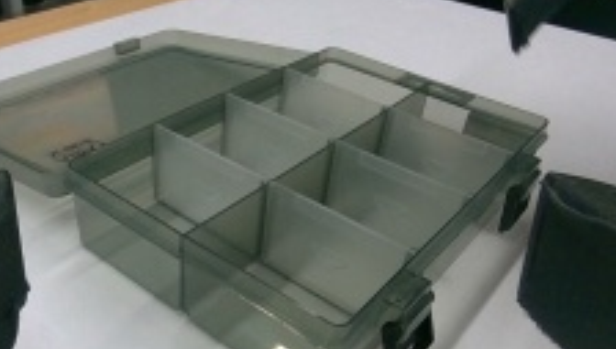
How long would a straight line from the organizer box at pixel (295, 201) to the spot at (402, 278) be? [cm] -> ~5.2cm.
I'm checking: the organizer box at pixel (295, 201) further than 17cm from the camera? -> Yes.
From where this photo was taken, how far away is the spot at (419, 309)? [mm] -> ~203mm.
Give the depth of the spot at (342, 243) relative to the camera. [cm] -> ~22.3cm.
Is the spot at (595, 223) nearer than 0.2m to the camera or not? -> Yes.
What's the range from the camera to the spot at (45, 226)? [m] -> ~0.251m.
